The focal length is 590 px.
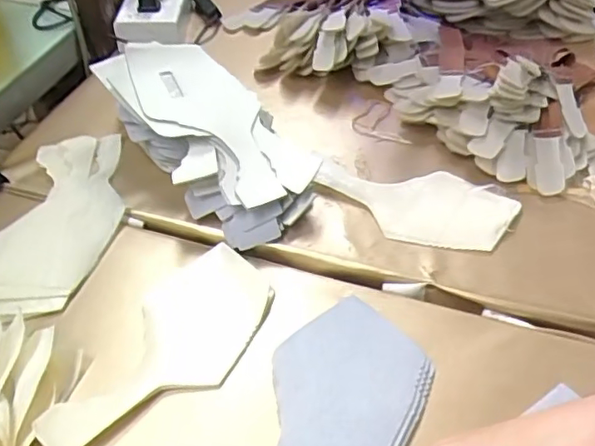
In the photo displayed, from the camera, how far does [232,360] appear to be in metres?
0.39

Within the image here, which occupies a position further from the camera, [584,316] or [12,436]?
[584,316]

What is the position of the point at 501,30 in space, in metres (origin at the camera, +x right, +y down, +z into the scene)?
(0.239, -0.226, 0.688)

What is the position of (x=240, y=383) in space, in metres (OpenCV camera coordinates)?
(-0.037, 0.105, 0.383)

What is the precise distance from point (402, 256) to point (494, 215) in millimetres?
88

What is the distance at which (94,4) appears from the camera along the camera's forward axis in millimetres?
634

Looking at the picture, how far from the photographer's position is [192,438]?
0.35 meters

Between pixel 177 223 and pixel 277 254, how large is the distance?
0.285ft

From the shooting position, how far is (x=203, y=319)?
416 millimetres

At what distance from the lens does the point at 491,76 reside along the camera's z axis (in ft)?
1.78

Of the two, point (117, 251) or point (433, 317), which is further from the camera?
point (117, 251)

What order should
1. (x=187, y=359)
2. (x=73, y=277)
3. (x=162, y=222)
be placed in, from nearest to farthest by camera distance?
(x=187, y=359) → (x=73, y=277) → (x=162, y=222)

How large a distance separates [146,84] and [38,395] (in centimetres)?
26.2

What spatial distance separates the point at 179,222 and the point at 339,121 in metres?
0.20

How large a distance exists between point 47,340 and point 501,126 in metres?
0.40

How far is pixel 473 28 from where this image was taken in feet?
2.26

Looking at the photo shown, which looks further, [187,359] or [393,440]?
[187,359]

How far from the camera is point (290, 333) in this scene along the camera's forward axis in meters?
0.41

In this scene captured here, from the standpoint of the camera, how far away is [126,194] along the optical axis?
0.49 m

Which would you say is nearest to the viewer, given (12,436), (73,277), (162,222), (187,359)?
(12,436)

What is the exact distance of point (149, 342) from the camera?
1.320ft

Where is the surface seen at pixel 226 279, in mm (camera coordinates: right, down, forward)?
(-53, 42, 438)

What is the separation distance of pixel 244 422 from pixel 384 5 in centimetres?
48.1
